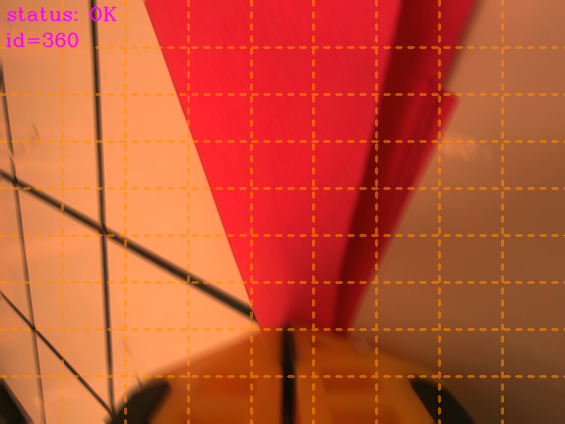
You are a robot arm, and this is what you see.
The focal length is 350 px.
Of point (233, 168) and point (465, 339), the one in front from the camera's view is point (465, 339).
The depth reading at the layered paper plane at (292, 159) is 8 cm.
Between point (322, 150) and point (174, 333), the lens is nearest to point (322, 150).
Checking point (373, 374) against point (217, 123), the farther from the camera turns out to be point (217, 123).
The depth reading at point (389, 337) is 8 cm.
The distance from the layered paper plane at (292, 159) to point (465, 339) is 5 cm.
